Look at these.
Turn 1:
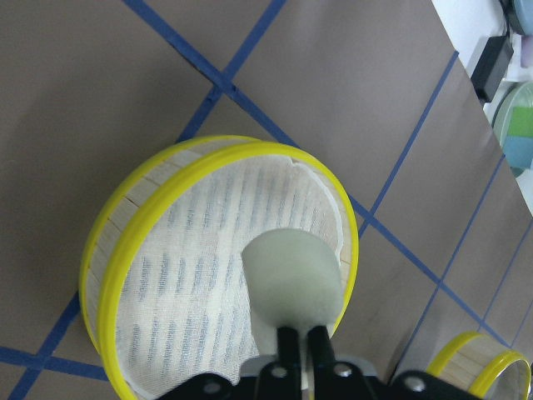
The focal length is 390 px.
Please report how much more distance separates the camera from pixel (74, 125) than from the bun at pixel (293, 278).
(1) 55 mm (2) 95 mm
(2)

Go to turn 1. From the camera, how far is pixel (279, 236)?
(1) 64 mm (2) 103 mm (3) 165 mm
(3)

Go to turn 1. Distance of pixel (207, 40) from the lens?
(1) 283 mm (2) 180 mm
(1)

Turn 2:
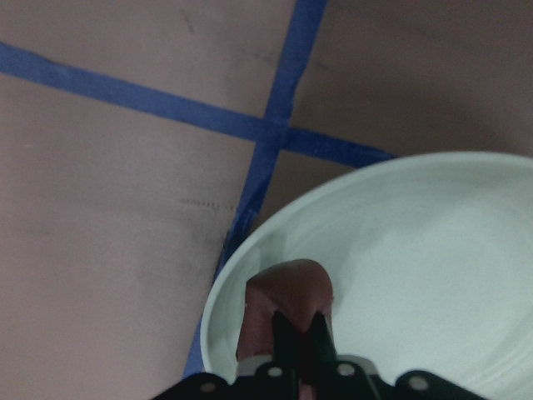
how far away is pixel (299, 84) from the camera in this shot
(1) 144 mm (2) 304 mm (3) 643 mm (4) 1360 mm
(1)

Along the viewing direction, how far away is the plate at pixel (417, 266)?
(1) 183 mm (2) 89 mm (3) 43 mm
(1)

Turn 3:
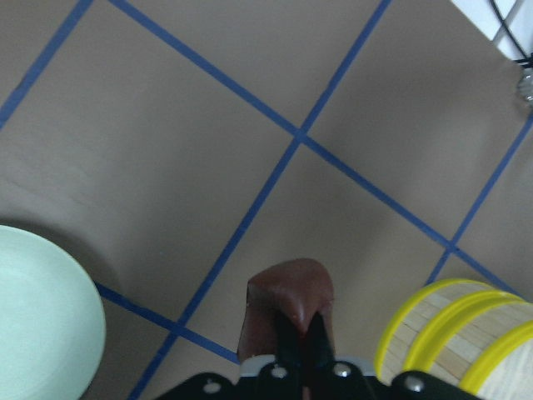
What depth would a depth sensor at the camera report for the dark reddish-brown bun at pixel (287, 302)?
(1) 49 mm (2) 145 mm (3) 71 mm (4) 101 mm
(2)

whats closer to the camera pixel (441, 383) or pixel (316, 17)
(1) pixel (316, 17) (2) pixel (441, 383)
(2)

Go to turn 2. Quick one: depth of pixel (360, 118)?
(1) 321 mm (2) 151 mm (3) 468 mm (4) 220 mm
(2)

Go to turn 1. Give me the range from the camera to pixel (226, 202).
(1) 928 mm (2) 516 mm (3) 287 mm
(3)

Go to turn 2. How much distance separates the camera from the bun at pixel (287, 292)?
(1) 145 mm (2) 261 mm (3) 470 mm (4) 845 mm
(1)

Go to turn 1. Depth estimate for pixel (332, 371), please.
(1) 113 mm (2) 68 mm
(1)

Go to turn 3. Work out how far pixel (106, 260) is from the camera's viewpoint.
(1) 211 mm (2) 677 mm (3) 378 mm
(3)

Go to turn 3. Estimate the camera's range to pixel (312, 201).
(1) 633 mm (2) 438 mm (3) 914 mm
(2)

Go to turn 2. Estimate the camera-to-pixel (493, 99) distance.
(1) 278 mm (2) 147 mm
(2)

